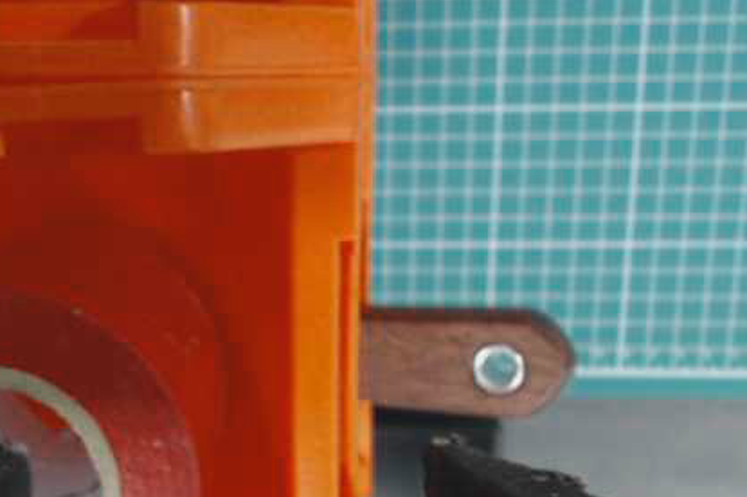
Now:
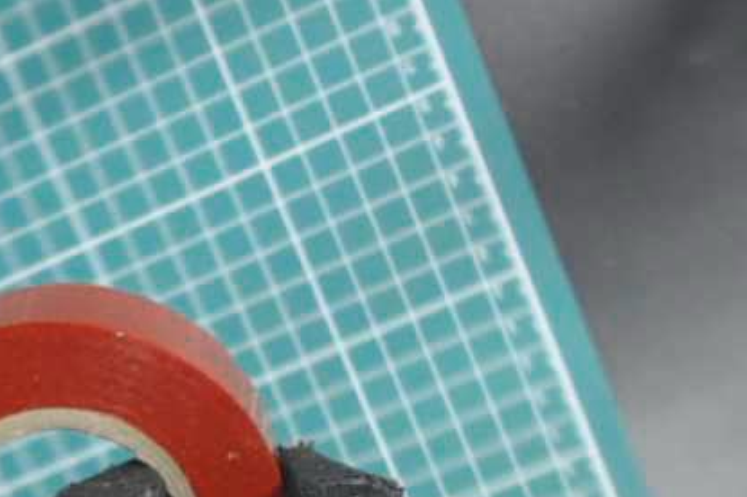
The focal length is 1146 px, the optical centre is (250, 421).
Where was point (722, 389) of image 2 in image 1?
out of view
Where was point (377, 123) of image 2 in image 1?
out of view
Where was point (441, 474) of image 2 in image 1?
out of view
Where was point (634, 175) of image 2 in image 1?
out of view
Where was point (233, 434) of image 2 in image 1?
moved
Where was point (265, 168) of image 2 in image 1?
out of view
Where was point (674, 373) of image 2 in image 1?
out of view
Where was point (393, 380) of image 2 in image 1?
out of view
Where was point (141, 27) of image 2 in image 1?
out of view
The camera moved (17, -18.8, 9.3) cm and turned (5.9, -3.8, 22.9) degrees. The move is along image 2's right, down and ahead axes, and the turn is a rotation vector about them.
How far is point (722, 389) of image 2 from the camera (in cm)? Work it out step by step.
In image 1: out of view, so can't triangulate
Depth by eye ≈ 29.8 cm
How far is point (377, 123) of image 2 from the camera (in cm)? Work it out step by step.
In image 1: out of view, so can't triangulate
Depth by eye ≈ 29.1 cm
